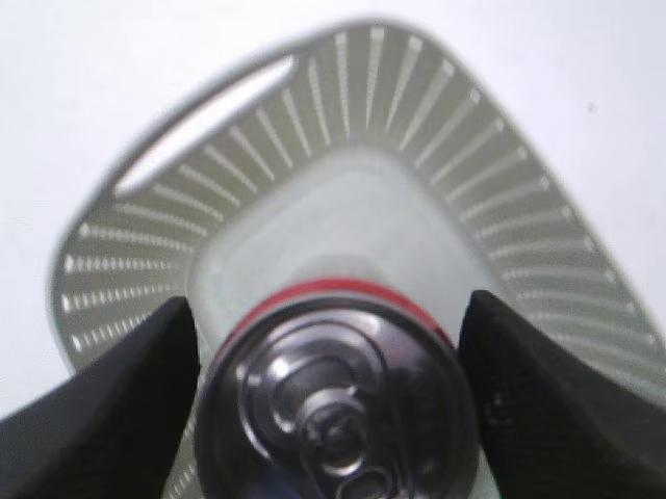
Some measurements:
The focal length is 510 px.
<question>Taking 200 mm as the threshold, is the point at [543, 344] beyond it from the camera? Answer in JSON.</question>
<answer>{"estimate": false}</answer>
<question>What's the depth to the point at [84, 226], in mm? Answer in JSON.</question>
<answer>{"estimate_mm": 165}</answer>
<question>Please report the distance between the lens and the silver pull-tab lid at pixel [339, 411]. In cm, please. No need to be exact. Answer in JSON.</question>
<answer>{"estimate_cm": 9}</answer>
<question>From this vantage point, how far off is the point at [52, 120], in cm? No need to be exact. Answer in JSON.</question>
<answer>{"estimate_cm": 25}</answer>
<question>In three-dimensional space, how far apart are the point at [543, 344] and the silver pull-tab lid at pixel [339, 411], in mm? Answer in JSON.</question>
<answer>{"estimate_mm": 39}</answer>
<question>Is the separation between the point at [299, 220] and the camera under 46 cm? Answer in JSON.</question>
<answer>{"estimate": true}</answer>
